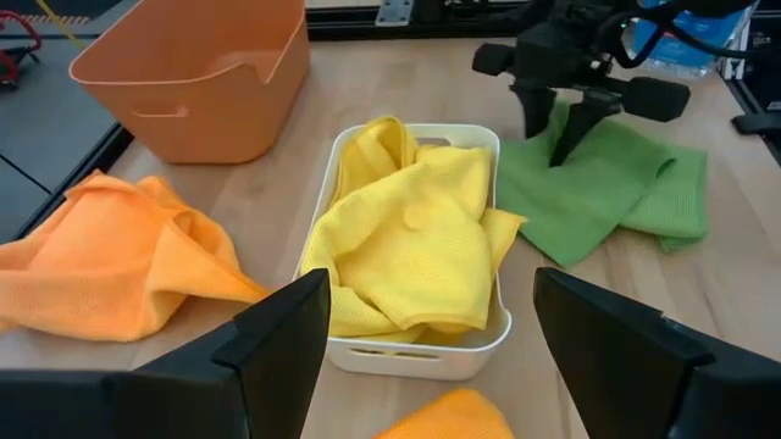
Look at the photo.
In the eye-in-hand camera, how far vertically is the orange towel at <461, 416> from the gripper's approach line? Answer: 14.2 cm down.
How far ahead along the tool axis is the cloth at <126, 251> from the TCP? Answer: 22.5 cm.
Moving forward 40 cm along where it's aimed, does the hand stay short of the green towel at <627, 183>? True or false? Answer: False.
The cloth at <126, 251> sideways from the fingers: how far? Answer: 25.1 cm left.
What is the forward (approach-axis) distance from the jaw tips to the orange towel at <461, 416>? Answer: 9.4 cm.
Gripper needs to go left or right to reach the orange towel at <461, 416>? Answer: Right.
Lateral offset, tool tip to the green towel at <627, 183>? Answer: 20.5 cm right.
